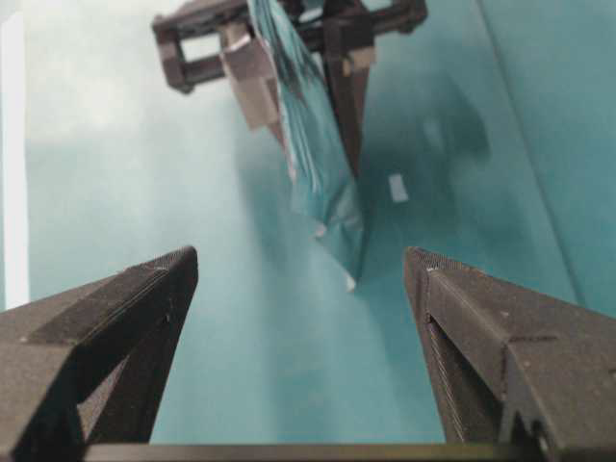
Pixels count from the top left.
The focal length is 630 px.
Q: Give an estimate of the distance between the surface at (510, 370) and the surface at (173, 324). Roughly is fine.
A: I get 8 centimeters.
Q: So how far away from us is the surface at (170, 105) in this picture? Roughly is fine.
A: It's about 44 centimeters away.
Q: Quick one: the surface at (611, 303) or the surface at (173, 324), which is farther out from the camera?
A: The surface at (611, 303) is farther.
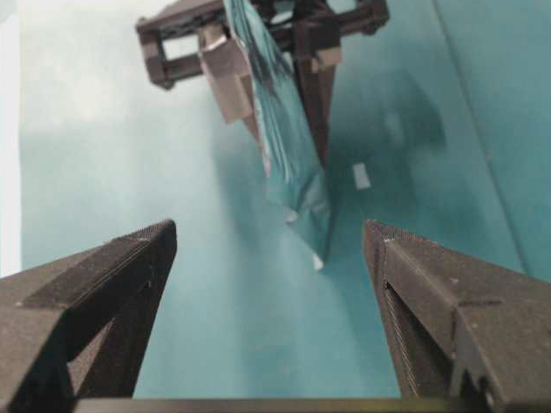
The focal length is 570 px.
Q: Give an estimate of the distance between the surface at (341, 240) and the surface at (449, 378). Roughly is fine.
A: I get 27 centimeters.
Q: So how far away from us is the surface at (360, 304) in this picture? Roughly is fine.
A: It's about 36 centimeters away.
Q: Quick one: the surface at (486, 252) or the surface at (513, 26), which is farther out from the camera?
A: The surface at (513, 26) is farther.
